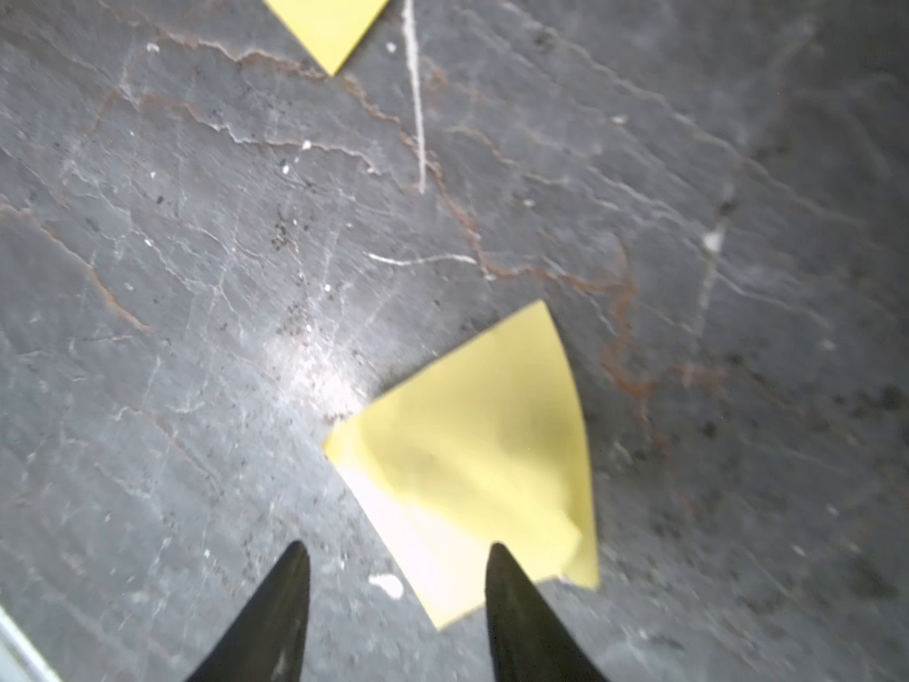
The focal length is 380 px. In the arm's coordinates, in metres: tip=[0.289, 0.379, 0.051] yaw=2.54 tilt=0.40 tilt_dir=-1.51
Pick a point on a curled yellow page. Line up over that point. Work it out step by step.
Curled yellow page: pixel (461, 460)
Going straight down, the gripper lands at: (427, 494)
Gap right in the picture ~ 0.010 m
Gap up in the picture ~ 0.013 m
Picture right, in the arm's axes = (cos(yaw), sin(yaw)) = (cos(2.54), sin(2.54)) = (-0.824, 0.566)
Picture up, in the arm's axes = (-sin(yaw), cos(yaw)) = (-0.566, -0.824)
Move = gap right * picture right + gap up * picture up = 0.010 * (-0.824, 0.566) + 0.013 * (-0.566, -0.824) = (-0.016, -0.005) m
Target = tip + move = (0.289, 0.379) + (-0.016, -0.005) = (0.273, 0.374) m
Distance to move = sqrt((-0.016)**2 + (-0.005)**2) = 0.017 m
Already lined up (within 0.02 m)? 0.017 < 0.02, so yes
